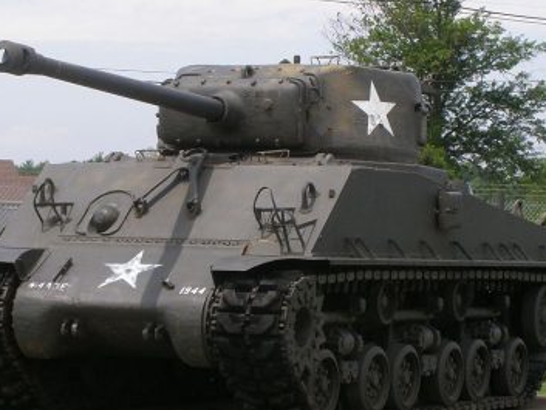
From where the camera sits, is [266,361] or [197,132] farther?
[197,132]

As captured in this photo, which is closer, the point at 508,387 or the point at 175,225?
the point at 175,225

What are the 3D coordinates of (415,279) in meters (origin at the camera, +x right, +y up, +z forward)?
(1.30, -0.68, 17.28)

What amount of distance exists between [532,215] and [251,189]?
1641cm

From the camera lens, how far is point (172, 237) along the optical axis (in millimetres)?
16076

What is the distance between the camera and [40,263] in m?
16.3

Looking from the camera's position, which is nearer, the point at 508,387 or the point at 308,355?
the point at 308,355

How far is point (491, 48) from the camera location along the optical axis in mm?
44035

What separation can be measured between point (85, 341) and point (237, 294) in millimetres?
1799

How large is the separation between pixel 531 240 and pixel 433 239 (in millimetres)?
2472

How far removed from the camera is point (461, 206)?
17764mm

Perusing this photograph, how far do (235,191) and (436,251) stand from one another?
2.21 metres

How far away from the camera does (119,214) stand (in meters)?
16.6

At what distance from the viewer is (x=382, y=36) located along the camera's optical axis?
4330 centimetres

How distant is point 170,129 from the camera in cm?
1791

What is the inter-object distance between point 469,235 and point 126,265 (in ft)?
12.6

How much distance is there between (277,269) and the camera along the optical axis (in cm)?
1506

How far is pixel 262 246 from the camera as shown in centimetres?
1545

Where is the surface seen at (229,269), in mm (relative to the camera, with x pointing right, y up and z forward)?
(-337, -506, 14746)

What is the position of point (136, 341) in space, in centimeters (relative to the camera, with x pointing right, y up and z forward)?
(-112, -112, 1556)

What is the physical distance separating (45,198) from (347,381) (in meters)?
3.31
